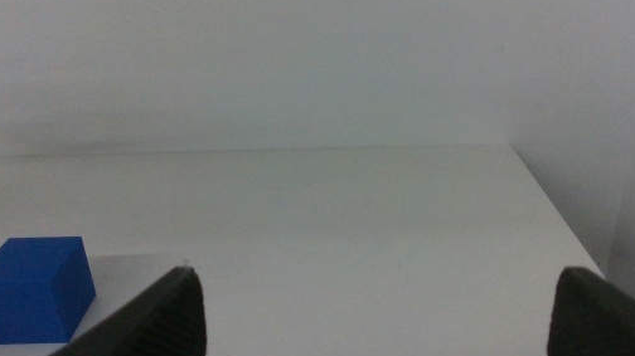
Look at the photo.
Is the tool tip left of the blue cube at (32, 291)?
No.
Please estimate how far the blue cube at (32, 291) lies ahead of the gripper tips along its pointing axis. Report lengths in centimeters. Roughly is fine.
20 centimeters.
